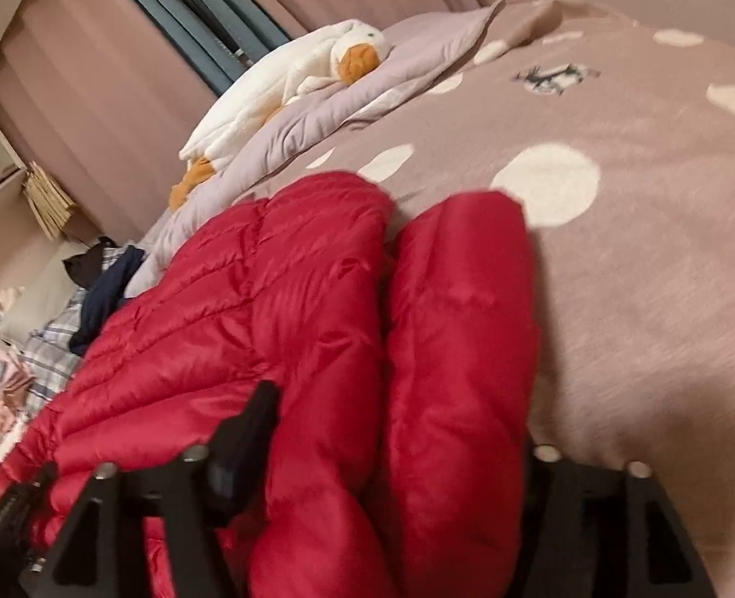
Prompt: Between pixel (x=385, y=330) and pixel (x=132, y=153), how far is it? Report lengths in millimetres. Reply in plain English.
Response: Between pixel (x=132, y=153) and pixel (x=385, y=330), the distance is 1697 mm.

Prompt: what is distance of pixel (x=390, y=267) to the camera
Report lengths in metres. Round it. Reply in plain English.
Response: From where the picture was taken, pixel (x=390, y=267) is about 0.13 m away.

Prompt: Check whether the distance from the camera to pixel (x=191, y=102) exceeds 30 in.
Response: Yes.

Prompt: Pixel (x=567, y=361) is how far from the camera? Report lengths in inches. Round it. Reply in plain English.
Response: The camera sees pixel (x=567, y=361) at a depth of 4 in.

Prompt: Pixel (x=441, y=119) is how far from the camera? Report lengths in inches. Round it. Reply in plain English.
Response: In camera coordinates, pixel (x=441, y=119) has a depth of 12 in.

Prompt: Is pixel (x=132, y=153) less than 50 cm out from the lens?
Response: No.

